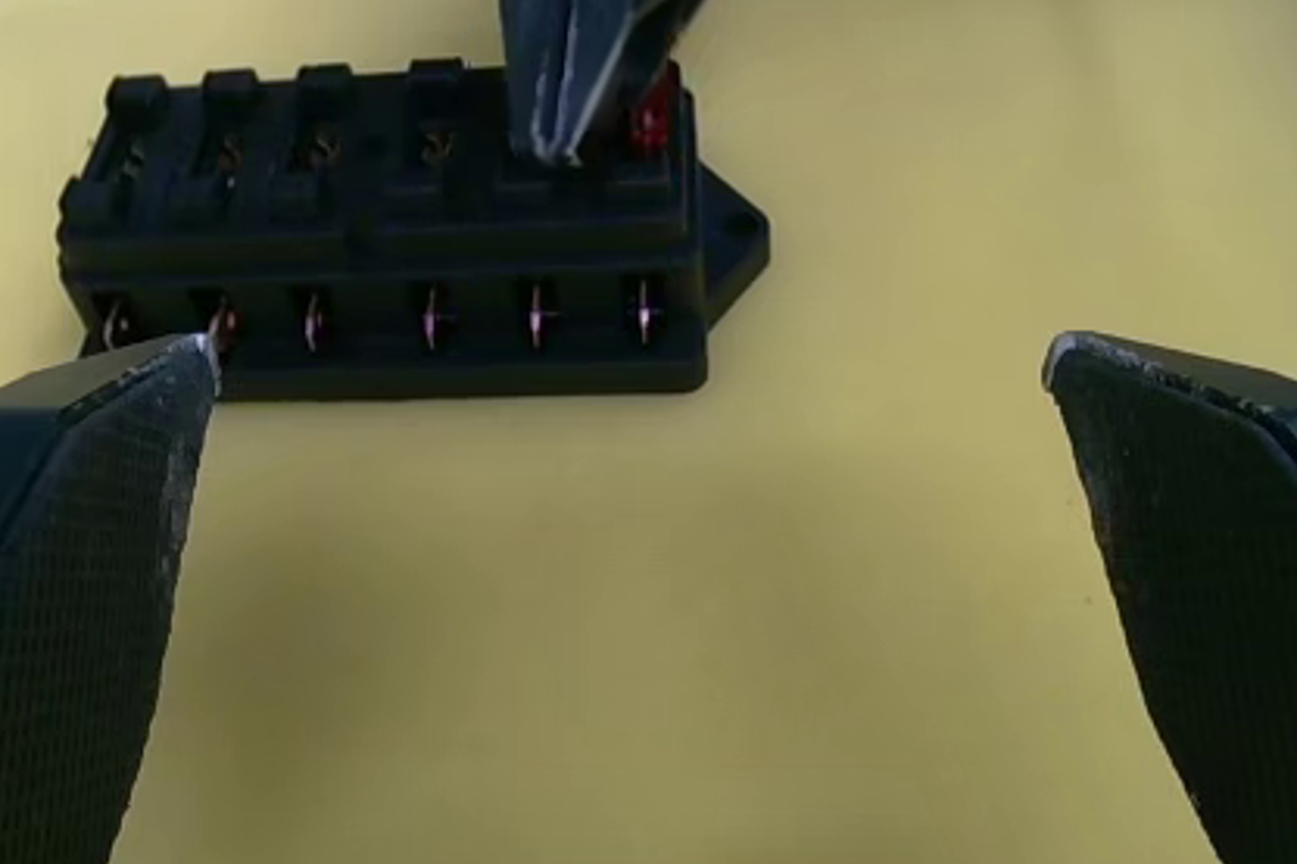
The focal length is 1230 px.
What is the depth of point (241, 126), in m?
0.175
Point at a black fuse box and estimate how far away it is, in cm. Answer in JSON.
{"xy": [341, 219], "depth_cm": 15.8}
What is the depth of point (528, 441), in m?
0.161
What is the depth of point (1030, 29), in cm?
19.6
